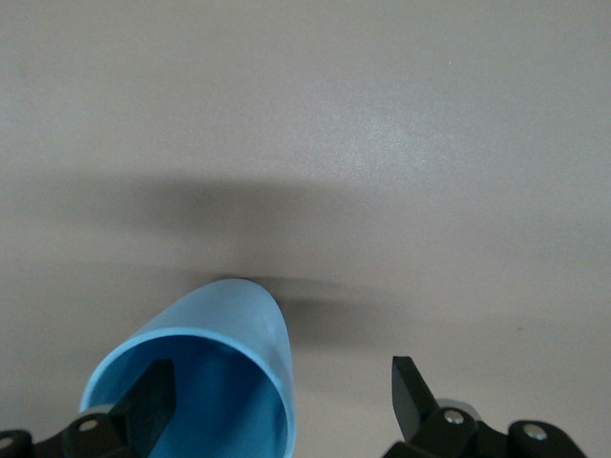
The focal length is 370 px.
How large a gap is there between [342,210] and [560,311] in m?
0.149

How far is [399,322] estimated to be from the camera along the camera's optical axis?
0.228 m

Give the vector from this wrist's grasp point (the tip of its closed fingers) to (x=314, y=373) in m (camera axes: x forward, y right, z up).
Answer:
(0.071, 0.015, -0.031)

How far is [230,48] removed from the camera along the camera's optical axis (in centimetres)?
20.2

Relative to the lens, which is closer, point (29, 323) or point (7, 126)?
point (7, 126)

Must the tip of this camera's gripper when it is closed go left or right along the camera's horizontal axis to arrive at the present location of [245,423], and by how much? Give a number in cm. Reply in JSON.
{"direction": "left", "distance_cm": 2.0}

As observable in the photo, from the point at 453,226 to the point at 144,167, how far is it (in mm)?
184

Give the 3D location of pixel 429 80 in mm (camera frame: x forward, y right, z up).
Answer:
(203, 67, 83)

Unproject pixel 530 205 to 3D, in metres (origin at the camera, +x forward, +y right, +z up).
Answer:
(0.214, 0.130, 0.015)

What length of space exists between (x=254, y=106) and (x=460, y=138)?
0.387 feet

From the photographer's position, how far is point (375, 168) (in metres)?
0.212

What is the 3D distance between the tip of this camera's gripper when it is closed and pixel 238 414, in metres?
0.049

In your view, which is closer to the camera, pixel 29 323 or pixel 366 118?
pixel 366 118

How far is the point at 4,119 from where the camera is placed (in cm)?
21.0

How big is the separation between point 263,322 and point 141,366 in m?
0.059

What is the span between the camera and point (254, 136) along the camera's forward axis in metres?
0.210

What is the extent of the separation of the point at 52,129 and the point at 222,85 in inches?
4.04

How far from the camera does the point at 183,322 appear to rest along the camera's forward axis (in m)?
0.134

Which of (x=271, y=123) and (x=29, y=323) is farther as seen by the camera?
(x=29, y=323)

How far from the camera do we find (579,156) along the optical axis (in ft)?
0.686

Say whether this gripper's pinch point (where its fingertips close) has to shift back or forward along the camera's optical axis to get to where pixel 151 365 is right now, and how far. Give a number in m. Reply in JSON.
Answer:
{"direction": "back", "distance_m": 0.025}

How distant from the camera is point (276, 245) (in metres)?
0.221

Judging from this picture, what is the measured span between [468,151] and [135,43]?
0.642 feet

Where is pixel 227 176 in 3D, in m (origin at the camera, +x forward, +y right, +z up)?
(0.214, -0.046, 0.032)

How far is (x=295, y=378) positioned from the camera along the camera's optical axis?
0.235 m
